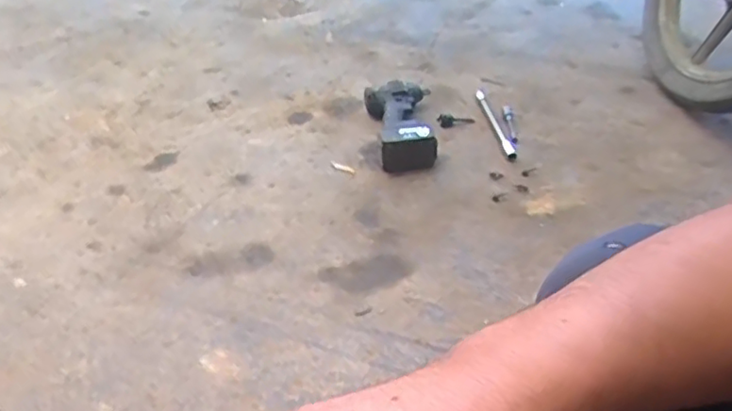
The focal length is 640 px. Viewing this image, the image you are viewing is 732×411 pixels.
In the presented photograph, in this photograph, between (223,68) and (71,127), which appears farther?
(223,68)

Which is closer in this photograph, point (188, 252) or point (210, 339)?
point (210, 339)

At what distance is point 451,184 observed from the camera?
127.2 cm

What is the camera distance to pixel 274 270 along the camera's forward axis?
1.113 meters

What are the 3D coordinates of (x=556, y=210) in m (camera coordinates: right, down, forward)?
(0.357, 0.010, 1.207)

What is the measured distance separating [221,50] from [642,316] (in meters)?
1.584

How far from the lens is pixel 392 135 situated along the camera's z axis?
129.0cm

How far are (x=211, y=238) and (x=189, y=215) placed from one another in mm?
91

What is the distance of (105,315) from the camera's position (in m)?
1.053

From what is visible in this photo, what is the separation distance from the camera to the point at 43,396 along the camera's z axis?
0.943m

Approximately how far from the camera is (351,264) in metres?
1.119

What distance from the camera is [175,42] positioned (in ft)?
5.817

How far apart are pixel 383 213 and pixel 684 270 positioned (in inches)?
36.03

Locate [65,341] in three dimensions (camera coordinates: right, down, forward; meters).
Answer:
(-0.472, 0.214, 1.011)

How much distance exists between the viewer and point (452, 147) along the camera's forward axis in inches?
53.25

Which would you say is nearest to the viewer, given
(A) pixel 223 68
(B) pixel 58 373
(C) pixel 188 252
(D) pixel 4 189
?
(B) pixel 58 373

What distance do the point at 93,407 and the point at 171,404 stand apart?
0.366 ft

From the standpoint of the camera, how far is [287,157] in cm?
136.5

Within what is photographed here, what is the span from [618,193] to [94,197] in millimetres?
1038

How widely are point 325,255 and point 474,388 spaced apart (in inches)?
35.23

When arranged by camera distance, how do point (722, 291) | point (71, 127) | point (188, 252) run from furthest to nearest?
point (71, 127)
point (188, 252)
point (722, 291)

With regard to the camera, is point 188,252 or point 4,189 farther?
point 4,189

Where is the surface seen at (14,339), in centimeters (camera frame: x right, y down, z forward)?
(-55.5, 21.2, 101.7)
